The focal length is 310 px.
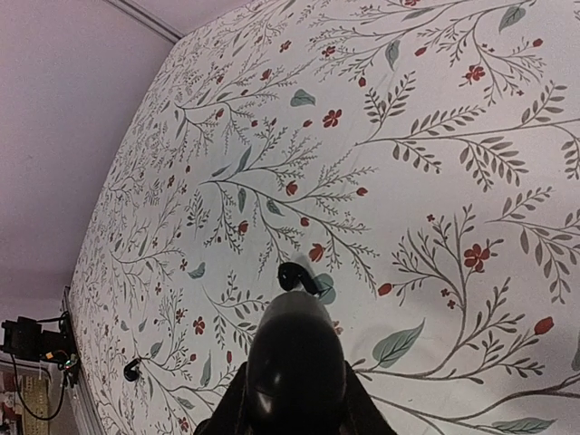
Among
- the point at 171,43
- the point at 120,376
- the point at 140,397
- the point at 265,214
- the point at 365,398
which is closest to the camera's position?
the point at 365,398

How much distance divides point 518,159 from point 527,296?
6.9cm

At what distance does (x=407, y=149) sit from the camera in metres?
0.172

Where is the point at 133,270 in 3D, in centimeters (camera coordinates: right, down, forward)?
(-20.7, 7.2, 36.8)

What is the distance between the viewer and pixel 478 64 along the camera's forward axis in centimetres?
15.3

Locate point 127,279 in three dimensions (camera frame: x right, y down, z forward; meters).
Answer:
(-0.222, 0.086, 0.374)

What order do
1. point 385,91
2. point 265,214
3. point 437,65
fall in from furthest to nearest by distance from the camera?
point 265,214, point 385,91, point 437,65

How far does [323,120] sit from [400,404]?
19.4cm

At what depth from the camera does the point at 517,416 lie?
0.297ft

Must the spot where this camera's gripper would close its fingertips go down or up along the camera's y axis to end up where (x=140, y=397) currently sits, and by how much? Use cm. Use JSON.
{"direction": "down", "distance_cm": 15.0}

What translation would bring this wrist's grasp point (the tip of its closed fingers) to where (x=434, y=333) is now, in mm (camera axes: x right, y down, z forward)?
(68, 4, 37)

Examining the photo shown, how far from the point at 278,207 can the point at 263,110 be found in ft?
0.363

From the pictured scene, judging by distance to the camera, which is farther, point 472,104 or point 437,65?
point 437,65

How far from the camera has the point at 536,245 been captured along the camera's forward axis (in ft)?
0.364

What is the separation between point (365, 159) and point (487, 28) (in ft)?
0.427

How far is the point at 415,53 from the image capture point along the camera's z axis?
0.187 metres

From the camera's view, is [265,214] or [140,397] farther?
[140,397]

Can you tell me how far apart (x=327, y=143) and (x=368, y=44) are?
95 millimetres

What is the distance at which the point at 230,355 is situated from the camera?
21.1cm

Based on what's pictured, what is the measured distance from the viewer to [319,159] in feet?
0.707

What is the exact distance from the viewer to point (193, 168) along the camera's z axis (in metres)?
0.338

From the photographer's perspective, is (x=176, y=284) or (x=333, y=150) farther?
(x=176, y=284)

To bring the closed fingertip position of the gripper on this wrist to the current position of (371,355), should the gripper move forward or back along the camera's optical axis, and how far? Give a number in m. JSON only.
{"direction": "forward", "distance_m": 0.054}

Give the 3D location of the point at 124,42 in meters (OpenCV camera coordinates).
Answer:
(-0.420, -0.439, 0.617)

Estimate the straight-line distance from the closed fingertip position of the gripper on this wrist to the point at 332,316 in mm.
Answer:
80

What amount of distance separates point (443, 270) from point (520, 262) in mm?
39

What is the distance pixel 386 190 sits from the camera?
0.567 ft
